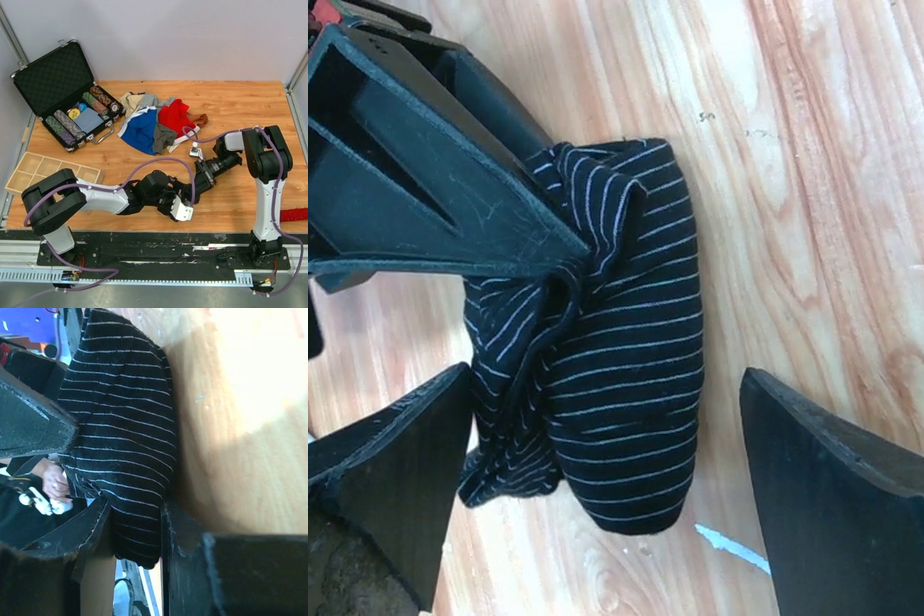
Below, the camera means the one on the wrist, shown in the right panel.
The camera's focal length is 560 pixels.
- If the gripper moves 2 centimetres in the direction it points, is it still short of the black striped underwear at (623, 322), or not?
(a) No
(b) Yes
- a
